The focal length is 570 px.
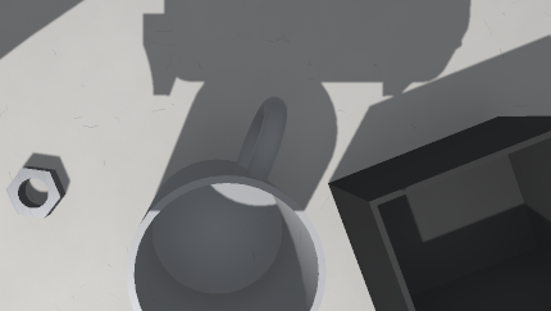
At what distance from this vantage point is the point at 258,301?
29.0 centimetres

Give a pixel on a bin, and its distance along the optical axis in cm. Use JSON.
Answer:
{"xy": [488, 233], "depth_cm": 34.1}

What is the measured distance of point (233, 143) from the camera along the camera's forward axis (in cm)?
32.0

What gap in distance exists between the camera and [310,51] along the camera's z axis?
1.062ft

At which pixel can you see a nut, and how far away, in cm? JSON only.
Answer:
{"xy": [22, 199], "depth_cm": 29.6}

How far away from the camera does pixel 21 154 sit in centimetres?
30.4

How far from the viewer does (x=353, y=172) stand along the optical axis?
33.1 centimetres
